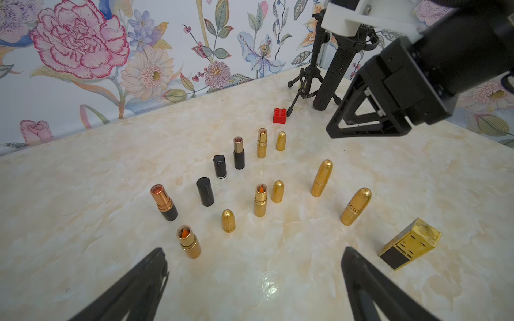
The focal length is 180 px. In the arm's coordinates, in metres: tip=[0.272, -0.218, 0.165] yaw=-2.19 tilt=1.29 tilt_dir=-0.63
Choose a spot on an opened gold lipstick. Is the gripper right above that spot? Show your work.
Opened gold lipstick: at (189, 242)
Where the gripper would land: (251, 313)
Error right in the picture ~ -0.074 m
Error up in the picture ~ 0.055 m
Picture right, in the arm's axes = (cos(yaw), sin(yaw)) = (cos(-2.19), sin(-2.19)) = (-0.580, -0.814)
Picture up, in the arm's axes = (-sin(yaw), cos(yaw)) = (0.814, -0.580)
Move = error right * picture right + error up * picture up = -0.074 * (-0.580, -0.814) + 0.055 * (0.814, -0.580) = (0.088, 0.028) m
New position = tip + move = (0.272, -0.218) + (0.088, 0.028) = (0.360, -0.190) m
Distance to move = sqrt(0.088**2 + 0.028**2) = 0.092 m
Lined up (within 0.02 m)? 0.092 >= 0.02, so no
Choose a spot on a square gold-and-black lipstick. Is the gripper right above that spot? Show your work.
Square gold-and-black lipstick: at (408, 244)
Where the gripper would land: (251, 313)
Error right in the picture ~ 0.180 m
Error up in the picture ~ 0.051 m
Picture right, in the arm's axes = (cos(yaw), sin(yaw)) = (cos(-2.19), sin(-2.19)) = (-0.580, -0.814)
Picture up, in the arm's axes = (-sin(yaw), cos(yaw)) = (0.814, -0.580)
Move = error right * picture right + error up * picture up = 0.180 * (-0.580, -0.814) + 0.051 * (0.814, -0.580) = (-0.063, -0.176) m
New position = tip + move = (0.272, -0.218) + (-0.063, -0.176) = (0.209, -0.394) m
Distance to move = sqrt((-0.063)**2 + (-0.176)**2) = 0.187 m
Lined up (within 0.02 m)? 0.187 >= 0.02, so no
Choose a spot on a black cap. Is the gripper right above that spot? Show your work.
Black cap: at (205, 191)
Where the gripper would land: (251, 313)
Error right in the picture ~ -0.070 m
Error up in the picture ~ 0.129 m
Picture right, in the arm's axes = (cos(yaw), sin(yaw)) = (cos(-2.19), sin(-2.19)) = (-0.580, -0.814)
Picture up, in the arm's axes = (-sin(yaw), cos(yaw)) = (0.814, -0.580)
Move = error right * picture right + error up * picture up = -0.070 * (-0.580, -0.814) + 0.129 * (0.814, -0.580) = (0.146, -0.018) m
New position = tip + move = (0.272, -0.218) + (0.146, -0.018) = (0.418, -0.236) m
Distance to move = sqrt(0.146**2 + (-0.018)**2) = 0.147 m
Lined up (within 0.02 m)? 0.147 >= 0.02, so no
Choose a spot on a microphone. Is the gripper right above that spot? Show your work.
Microphone: at (332, 75)
Where the gripper would land: (251, 313)
Error right in the picture ~ 0.188 m
Error up in the picture ~ 0.400 m
Picture right, in the arm's axes = (cos(yaw), sin(yaw)) = (cos(-2.19), sin(-2.19)) = (-0.580, -0.814)
Picture up, in the arm's axes = (-sin(yaw), cos(yaw)) = (0.814, -0.580)
Move = error right * picture right + error up * picture up = 0.188 * (-0.580, -0.814) + 0.400 * (0.814, -0.580) = (0.217, -0.385) m
New position = tip + move = (0.272, -0.218) + (0.217, -0.385) = (0.489, -0.603) m
Distance to move = sqrt(0.217**2 + (-0.385)**2) = 0.442 m
Lined up (within 0.02 m)? 0.442 >= 0.02, so no
